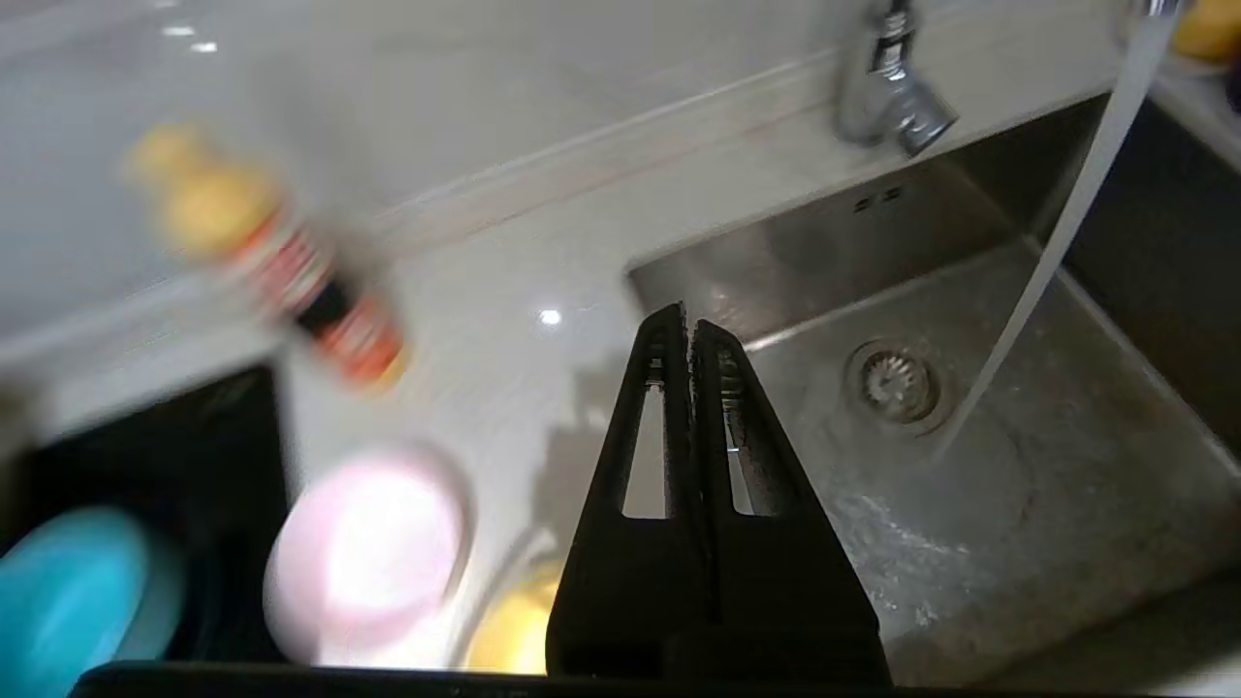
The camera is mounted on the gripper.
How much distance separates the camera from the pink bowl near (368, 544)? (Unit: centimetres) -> About 43.6 centimetres from the camera.
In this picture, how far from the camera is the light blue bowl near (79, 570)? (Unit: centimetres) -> Around 42.8 centimetres.
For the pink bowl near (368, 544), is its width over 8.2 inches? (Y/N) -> N
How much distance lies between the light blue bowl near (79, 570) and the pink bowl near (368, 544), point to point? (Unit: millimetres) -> Straight line: 197 millimetres.
